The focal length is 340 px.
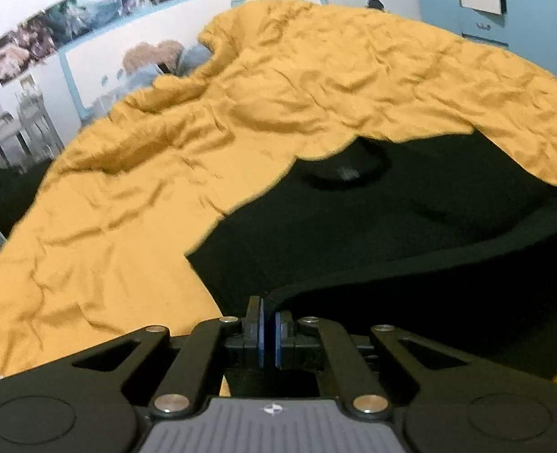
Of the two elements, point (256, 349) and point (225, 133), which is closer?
point (256, 349)

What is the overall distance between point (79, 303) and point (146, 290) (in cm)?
11.0

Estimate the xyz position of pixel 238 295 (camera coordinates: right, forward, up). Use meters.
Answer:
(-0.044, 0.367, -0.076)

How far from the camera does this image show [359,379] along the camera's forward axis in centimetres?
6.8

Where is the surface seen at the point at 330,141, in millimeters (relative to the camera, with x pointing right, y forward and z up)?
(99, 628, 161)

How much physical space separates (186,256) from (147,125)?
0.481 m

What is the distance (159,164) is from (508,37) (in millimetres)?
2023

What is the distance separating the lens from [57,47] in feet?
4.840

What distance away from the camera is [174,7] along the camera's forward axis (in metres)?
1.568

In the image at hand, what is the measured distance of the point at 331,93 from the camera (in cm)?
72.0

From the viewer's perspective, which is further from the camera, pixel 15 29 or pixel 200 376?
pixel 15 29

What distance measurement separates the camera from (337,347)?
0.086 m

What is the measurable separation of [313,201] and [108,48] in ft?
5.847

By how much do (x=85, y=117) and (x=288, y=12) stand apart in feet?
4.352

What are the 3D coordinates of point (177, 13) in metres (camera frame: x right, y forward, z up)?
(-0.571, 1.590, 1.209)

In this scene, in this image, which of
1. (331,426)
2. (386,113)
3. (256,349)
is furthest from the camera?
(386,113)

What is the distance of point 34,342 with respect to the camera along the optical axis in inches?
14.93

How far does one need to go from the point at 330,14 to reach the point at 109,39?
1330 millimetres

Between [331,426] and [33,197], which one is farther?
[33,197]

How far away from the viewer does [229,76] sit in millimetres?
907

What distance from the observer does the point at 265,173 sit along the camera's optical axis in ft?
1.950

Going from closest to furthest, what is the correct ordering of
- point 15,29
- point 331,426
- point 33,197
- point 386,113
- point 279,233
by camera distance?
1. point 331,426
2. point 279,233
3. point 386,113
4. point 33,197
5. point 15,29

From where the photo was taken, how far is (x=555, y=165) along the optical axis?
393mm
